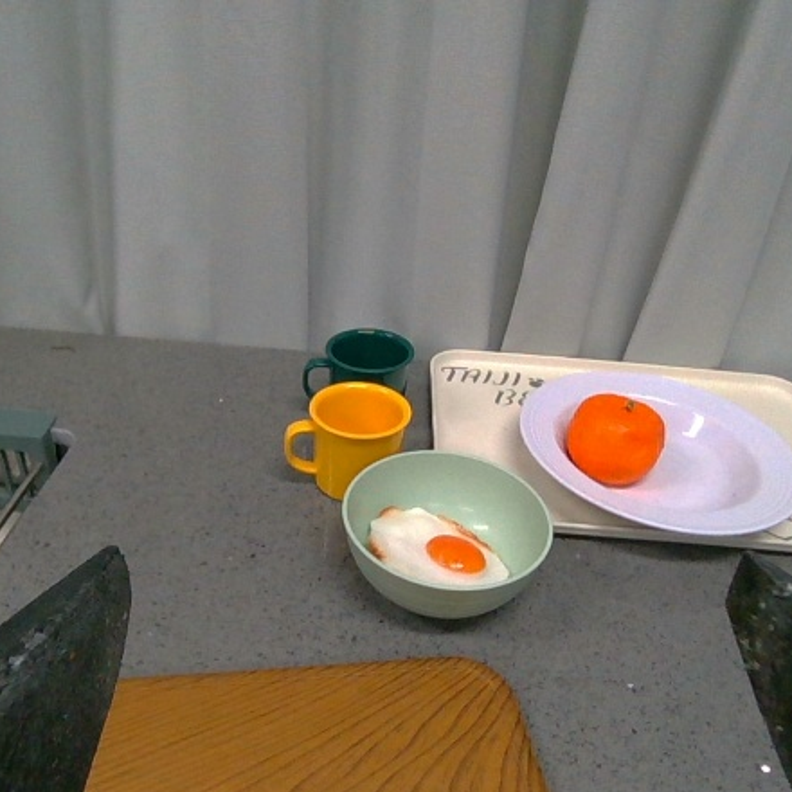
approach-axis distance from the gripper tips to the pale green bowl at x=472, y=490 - 35.0 cm
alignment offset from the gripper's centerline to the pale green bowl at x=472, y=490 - 7.3 cm right, then 22.0 cm down
